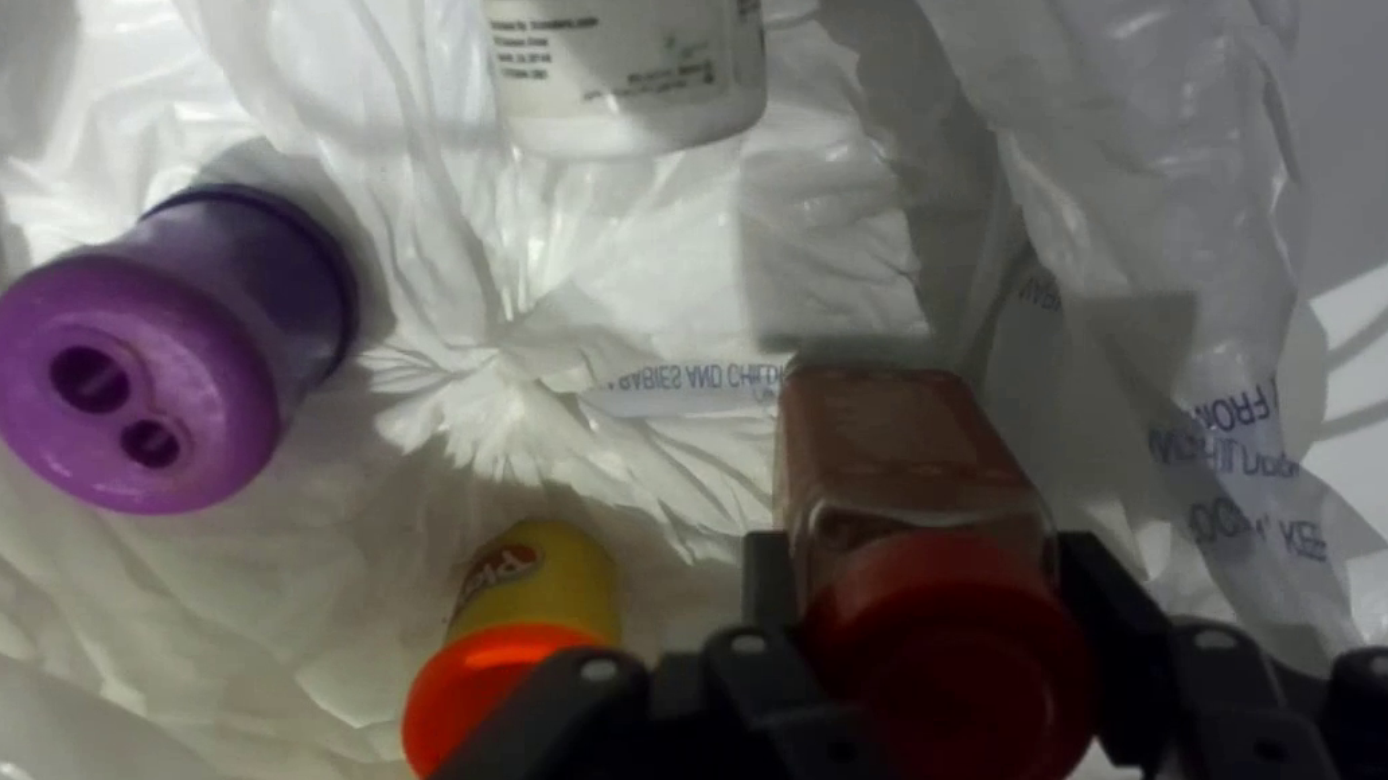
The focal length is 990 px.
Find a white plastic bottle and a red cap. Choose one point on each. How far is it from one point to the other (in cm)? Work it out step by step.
White plastic bottle: at (640, 63), depth ≈ 15.1 cm
Red cap: at (952, 659), depth ≈ 13.2 cm
Gap across the image ≈ 9.8 cm
Depth gap = 15.1 - 13.2 = 1.9 cm
Distance = √(gap across the image² + depth gap²) = √(9.8² + 1.9²) = 10.0 cm
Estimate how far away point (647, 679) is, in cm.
12.2
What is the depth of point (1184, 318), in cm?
16.2
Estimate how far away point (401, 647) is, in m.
0.24
